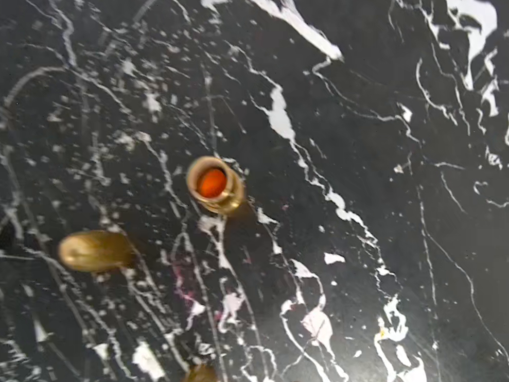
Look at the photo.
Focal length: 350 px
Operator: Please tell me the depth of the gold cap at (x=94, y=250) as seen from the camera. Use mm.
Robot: 152 millimeters.
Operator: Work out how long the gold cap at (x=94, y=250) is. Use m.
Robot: 0.035 meters.
